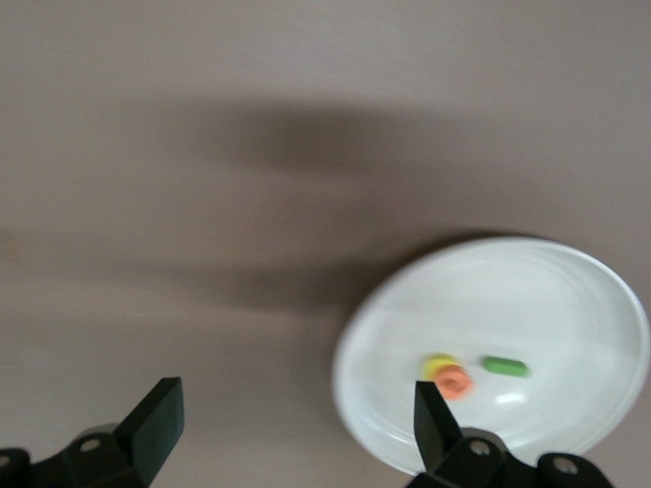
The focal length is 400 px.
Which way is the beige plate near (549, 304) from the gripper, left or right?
right
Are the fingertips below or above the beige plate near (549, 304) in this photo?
below
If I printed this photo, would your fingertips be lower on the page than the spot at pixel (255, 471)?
no
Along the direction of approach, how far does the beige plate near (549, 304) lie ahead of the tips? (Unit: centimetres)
9.1 centimetres
